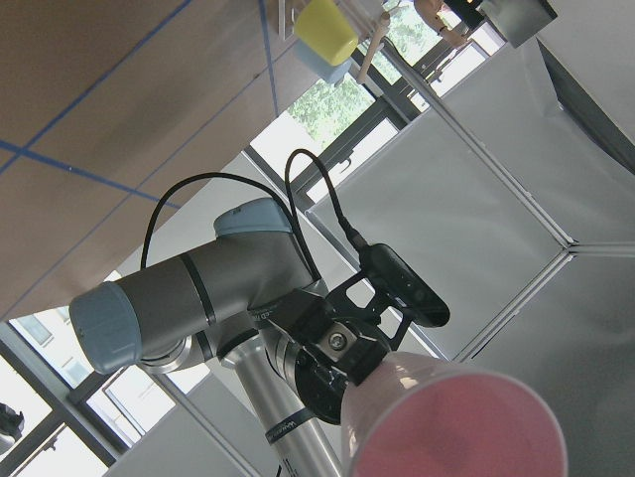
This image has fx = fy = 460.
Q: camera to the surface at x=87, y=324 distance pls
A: about 444 mm
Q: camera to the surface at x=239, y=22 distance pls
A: about 736 mm
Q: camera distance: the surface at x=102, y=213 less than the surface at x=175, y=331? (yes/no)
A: no
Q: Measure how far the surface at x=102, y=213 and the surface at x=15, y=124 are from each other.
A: about 429 mm
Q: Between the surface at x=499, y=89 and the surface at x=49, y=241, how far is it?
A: about 2700 mm
